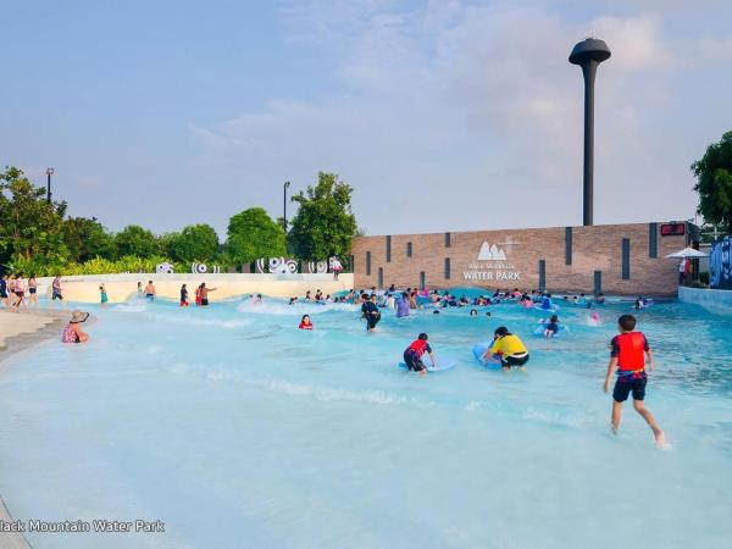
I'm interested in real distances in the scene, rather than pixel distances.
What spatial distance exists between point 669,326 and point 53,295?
30.7 m

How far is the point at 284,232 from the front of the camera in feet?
169

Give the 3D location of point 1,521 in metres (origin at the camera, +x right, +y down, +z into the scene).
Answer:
(-2.72, 1.85, 3.84)

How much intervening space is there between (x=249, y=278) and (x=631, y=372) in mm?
33923

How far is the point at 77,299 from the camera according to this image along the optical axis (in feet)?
101

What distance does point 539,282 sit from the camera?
3609 cm

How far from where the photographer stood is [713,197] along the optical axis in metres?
32.2

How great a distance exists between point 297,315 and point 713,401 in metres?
20.4

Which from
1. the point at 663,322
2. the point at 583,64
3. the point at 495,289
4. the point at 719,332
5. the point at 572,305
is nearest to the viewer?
the point at 719,332

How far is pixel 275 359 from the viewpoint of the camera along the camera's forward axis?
1384 centimetres

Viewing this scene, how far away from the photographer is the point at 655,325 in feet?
72.5

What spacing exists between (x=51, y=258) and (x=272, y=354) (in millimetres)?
26374

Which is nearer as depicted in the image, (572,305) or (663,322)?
(663,322)

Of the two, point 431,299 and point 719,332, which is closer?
point 719,332

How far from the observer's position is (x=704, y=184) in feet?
110

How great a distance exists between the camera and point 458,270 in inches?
1533

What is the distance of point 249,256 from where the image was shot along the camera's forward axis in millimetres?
48312

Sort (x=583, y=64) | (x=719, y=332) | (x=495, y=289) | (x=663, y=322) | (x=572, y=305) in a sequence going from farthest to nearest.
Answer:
1. (x=583, y=64)
2. (x=495, y=289)
3. (x=572, y=305)
4. (x=663, y=322)
5. (x=719, y=332)

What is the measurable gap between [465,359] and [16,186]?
1241 inches

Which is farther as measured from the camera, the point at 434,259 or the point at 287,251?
the point at 287,251

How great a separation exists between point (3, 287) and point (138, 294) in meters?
8.00

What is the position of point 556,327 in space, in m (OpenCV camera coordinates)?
(6.86, 1.91, 18.47)

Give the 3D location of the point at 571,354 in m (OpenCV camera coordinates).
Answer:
(5.94, 2.31, 14.85)
